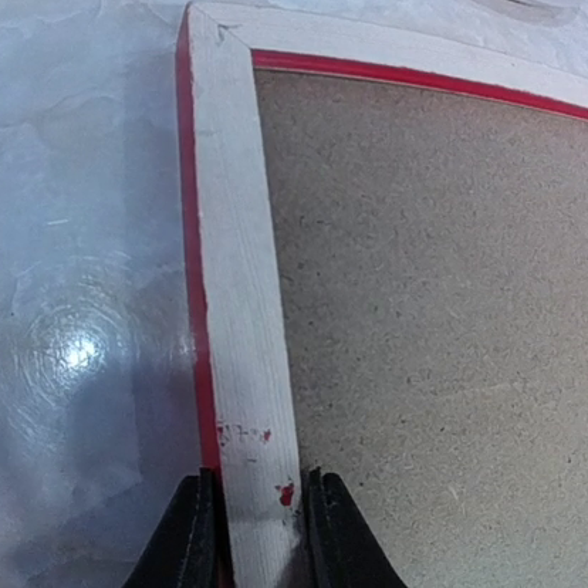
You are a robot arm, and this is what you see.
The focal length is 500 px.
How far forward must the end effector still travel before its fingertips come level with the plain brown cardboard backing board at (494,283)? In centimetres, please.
5 centimetres
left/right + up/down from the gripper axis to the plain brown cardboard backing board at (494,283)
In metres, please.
Right 0.07 metres, up 0.02 metres
